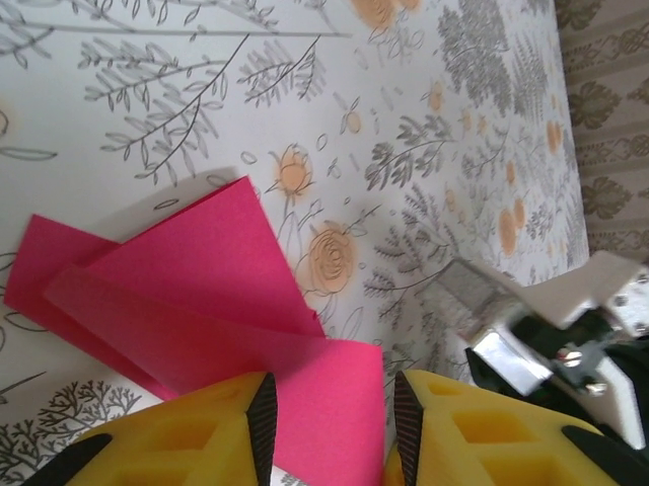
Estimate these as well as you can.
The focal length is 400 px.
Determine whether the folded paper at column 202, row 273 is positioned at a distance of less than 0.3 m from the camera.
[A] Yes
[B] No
A
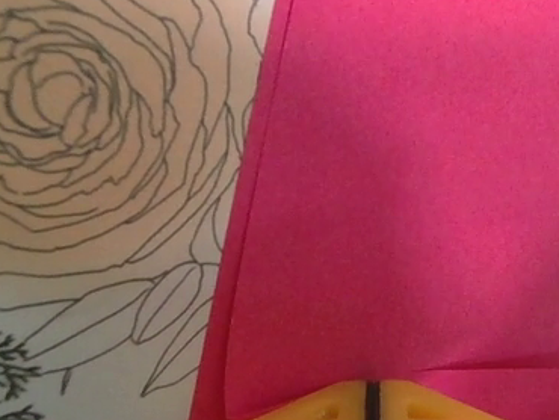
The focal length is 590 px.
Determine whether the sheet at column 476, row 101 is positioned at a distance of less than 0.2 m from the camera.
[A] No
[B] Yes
B
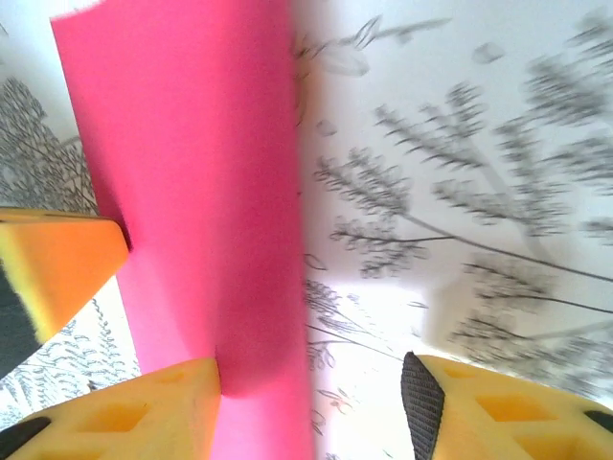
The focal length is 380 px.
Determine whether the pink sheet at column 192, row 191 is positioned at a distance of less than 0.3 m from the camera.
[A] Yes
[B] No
A
